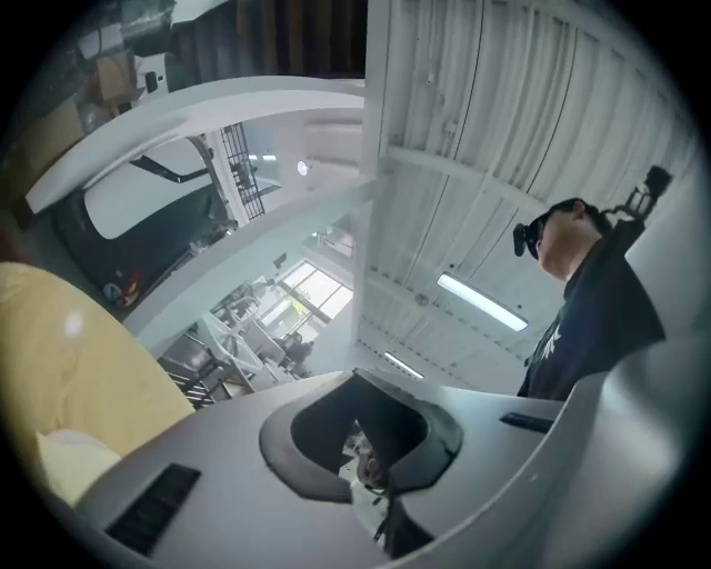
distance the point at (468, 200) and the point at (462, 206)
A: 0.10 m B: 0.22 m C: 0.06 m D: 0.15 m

C

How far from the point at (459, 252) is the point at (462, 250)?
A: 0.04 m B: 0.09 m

A

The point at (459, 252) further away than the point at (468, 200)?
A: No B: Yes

B

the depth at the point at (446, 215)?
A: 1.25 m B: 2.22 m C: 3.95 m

A

